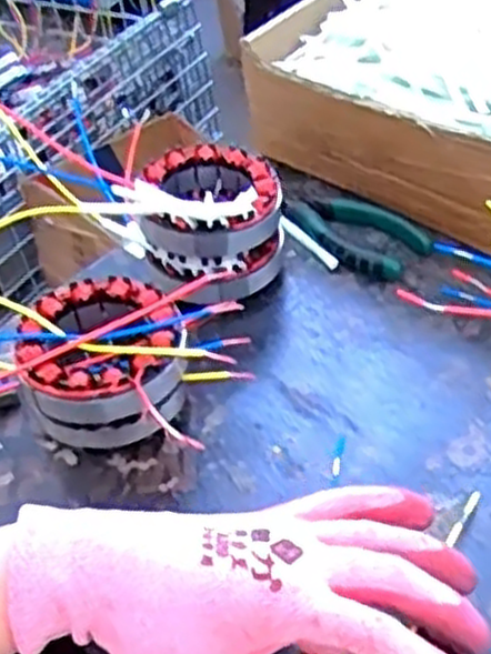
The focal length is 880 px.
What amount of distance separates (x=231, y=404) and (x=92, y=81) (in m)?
0.968

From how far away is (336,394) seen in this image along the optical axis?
0.494m

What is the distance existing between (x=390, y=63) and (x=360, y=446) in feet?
0.874

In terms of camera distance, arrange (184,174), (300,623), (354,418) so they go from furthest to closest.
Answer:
(184,174) > (354,418) > (300,623)

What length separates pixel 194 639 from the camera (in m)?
0.321

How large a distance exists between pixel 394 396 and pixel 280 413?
0.212 ft

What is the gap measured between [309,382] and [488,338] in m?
0.110

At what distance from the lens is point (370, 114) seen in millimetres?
553

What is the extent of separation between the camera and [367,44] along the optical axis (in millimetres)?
588

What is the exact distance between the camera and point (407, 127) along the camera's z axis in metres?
0.543

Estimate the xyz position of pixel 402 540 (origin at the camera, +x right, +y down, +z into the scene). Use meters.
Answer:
(0.065, 0.088, 0.363)

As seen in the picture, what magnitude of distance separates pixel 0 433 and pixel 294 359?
0.557 ft

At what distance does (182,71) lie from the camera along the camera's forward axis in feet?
4.594

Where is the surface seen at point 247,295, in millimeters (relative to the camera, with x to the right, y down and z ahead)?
(2, -19, 544)

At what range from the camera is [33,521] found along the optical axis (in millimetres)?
338

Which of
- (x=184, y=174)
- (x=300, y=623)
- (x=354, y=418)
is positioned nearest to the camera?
(x=300, y=623)

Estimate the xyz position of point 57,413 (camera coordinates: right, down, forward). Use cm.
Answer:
(-9.1, 4.2, 43.5)

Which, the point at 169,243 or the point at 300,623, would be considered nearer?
the point at 300,623

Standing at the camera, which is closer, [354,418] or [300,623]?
[300,623]

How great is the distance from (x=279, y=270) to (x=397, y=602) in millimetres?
264

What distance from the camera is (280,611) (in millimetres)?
320

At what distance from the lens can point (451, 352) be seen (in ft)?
1.663

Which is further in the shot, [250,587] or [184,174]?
[184,174]
